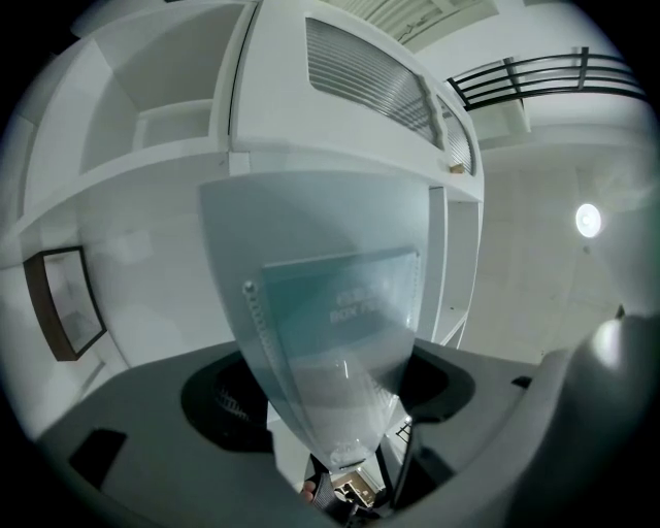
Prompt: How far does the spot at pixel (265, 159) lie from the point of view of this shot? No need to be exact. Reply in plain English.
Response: Estimated at 10 centimetres.

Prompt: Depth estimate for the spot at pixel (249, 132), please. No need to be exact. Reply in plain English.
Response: Depth: 8 centimetres.

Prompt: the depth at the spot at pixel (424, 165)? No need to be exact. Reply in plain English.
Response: The camera is 17 centimetres from the spot at pixel (424, 165).

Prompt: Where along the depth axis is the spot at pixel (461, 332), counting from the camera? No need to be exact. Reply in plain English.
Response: Maybe 48 centimetres.

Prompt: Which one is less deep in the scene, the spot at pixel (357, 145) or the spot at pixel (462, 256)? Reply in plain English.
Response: It's the spot at pixel (357, 145).

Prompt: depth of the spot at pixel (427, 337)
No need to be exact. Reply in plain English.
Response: About 31 centimetres.

